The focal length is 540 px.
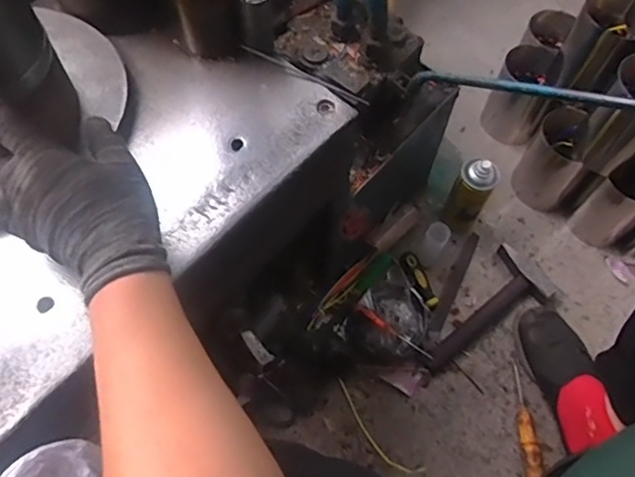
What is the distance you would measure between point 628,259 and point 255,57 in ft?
2.610

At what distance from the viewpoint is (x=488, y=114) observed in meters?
1.109

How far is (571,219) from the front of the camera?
999 millimetres

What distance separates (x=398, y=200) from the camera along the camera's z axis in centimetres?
98.3

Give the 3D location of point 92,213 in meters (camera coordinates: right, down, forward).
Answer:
(-0.160, -0.018, 0.390)

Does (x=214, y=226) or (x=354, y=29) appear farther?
(x=354, y=29)

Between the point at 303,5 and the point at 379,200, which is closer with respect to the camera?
the point at 303,5

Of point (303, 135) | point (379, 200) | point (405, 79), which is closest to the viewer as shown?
point (303, 135)

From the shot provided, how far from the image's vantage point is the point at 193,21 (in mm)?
559

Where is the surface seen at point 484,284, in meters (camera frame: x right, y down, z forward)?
(0.299, 0.082, 0.953)

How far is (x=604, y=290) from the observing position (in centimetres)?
96.0

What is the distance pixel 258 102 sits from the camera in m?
0.569

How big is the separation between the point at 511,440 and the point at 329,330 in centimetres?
33.1

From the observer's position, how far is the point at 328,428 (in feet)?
2.742

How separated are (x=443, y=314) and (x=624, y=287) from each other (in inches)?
13.67

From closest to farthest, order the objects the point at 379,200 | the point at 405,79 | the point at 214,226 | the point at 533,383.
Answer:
the point at 214,226 < the point at 405,79 < the point at 533,383 < the point at 379,200

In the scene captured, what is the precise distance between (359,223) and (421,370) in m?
0.279

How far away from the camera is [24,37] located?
44.8 cm

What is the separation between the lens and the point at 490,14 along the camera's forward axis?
4.258ft

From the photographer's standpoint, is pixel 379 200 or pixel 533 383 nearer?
pixel 533 383

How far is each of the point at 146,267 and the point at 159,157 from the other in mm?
180

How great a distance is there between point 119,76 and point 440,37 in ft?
2.947

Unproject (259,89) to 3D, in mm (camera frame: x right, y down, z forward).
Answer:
(-62, -160, 578)
